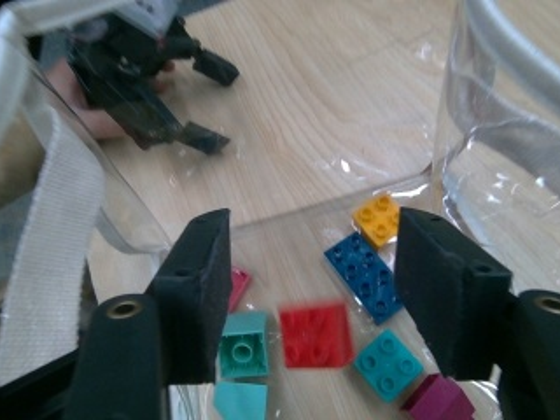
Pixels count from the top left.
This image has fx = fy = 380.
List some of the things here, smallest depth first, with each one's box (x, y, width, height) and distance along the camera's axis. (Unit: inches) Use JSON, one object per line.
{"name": "blue toy brick", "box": [355, 329, 69, 73], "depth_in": 9.3}
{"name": "red toy brick", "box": [280, 303, 74, 65], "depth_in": 9.5}
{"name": "blue toy brick", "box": [219, 312, 49, 66], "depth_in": 9.7}
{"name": "blue toy brick", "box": [326, 233, 76, 93], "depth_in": 10.8}
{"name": "yellow toy brick", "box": [354, 194, 45, 56], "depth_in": 10.9}
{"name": "magenta toy brick", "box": [229, 266, 23, 46], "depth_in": 10.9}
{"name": "clear plastic bag", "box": [233, 177, 267, 241], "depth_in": 11.5}

